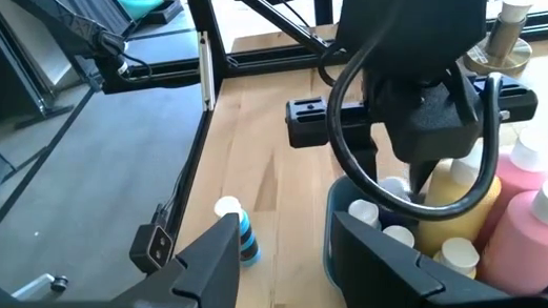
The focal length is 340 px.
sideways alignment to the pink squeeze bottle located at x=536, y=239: 18.0cm to the right
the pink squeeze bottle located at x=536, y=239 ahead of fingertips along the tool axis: 10.5cm
